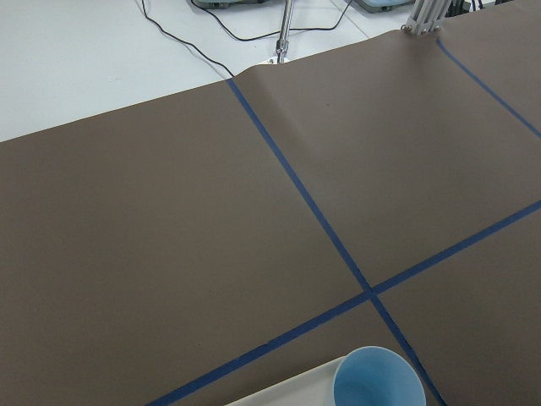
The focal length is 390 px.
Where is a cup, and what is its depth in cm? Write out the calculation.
Position in the image: (373, 376)
Edge pixels: (334, 375), (417, 375)
Span in the image = 417 − 334 = 83 px
Physical span ≈ 7.9 cm
Depth = focal length × physical span / span in the image = 390 × 7.9 / 83 = 37.1 cm
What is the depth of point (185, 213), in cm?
49.4
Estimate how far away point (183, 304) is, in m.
0.431
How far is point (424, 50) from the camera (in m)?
0.714
